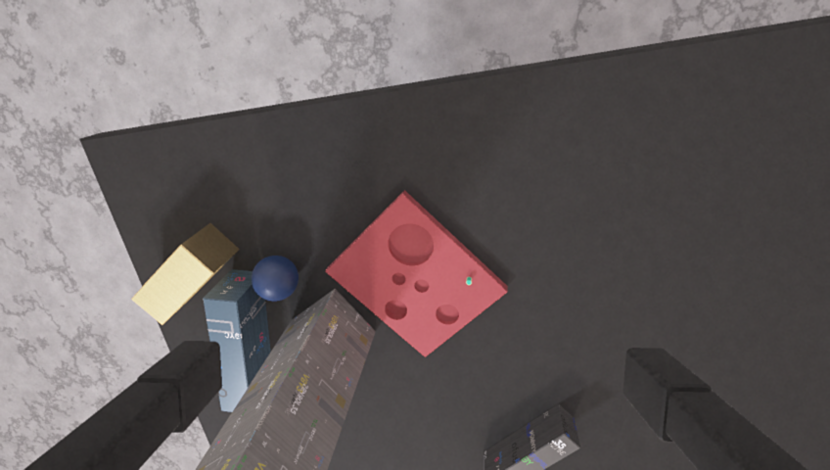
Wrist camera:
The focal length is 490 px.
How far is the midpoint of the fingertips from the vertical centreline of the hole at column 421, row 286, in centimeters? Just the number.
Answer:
13.6
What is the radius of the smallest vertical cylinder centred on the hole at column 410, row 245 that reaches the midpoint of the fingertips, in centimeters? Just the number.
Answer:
10.2
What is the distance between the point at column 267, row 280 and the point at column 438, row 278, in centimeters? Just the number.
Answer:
14.4
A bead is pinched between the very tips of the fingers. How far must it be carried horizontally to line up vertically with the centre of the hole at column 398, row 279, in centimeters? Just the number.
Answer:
13.7
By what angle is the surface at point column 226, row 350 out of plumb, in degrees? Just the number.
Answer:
90
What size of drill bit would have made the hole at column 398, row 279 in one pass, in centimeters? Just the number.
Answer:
1.2
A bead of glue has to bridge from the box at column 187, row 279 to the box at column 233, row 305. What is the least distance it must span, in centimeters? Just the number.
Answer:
0.8
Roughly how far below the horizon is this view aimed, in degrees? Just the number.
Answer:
65
